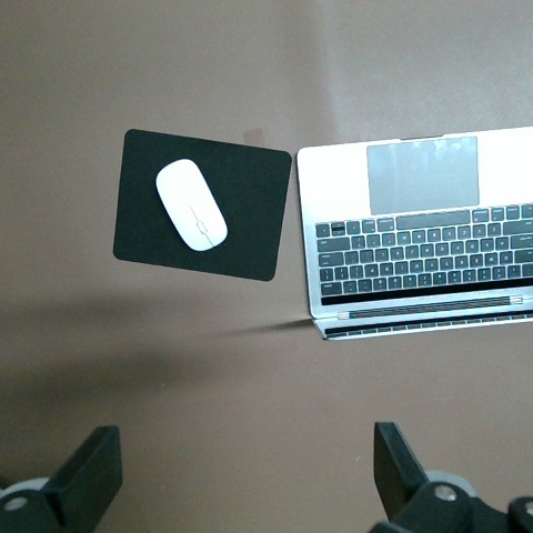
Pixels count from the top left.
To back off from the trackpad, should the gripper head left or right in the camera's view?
left
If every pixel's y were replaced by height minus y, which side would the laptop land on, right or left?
right
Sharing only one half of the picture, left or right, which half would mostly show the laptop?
right
